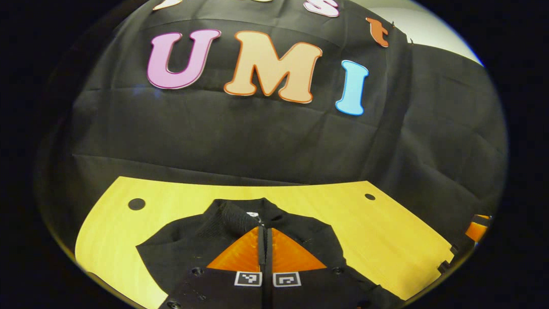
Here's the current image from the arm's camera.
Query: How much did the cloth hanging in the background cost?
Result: The photo doesn't show what the cloth cost, so I can't tell.
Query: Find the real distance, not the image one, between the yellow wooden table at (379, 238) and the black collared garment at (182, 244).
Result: 482 millimeters
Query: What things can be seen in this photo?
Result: There are colourful letters on a dark cloth, a yellowish wooden table, and a dark gripper with orange parts and two black-and-white square markers, along with what looks like a black collared garment.
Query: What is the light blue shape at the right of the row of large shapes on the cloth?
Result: It is a letter I.
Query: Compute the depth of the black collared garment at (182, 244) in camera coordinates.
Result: 215 millimeters
